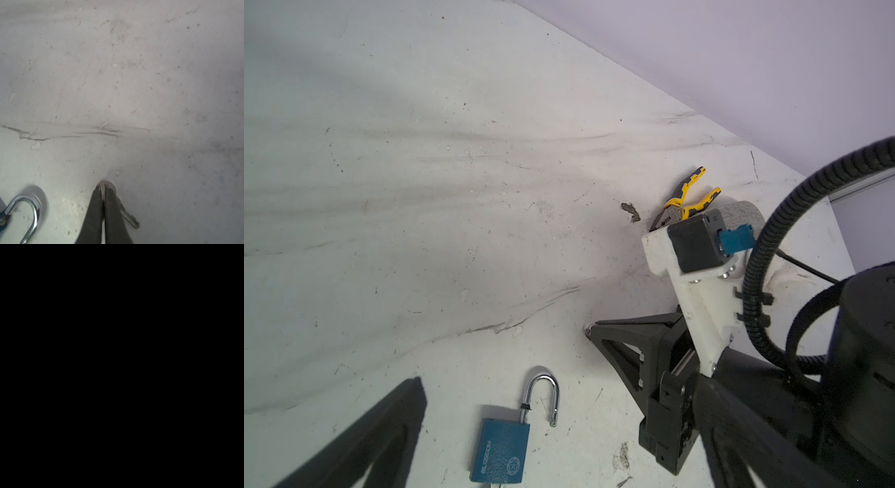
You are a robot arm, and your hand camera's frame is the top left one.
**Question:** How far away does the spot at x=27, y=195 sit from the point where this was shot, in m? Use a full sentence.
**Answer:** The range from the camera to the spot at x=27, y=195 is 0.107 m.

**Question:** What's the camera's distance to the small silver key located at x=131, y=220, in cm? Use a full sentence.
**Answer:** In this image, the depth of the small silver key located at x=131, y=220 is roughly 10.3 cm.

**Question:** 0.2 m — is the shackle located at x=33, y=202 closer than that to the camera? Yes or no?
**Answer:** Yes.

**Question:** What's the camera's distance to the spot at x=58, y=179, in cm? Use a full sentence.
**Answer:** From the viewpoint of this photo, the spot at x=58, y=179 is 11.1 cm away.

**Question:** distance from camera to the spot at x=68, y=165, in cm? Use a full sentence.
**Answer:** In camera coordinates, the spot at x=68, y=165 has a depth of 11.2 cm.

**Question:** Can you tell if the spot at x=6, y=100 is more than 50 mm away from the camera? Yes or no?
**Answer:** Yes.

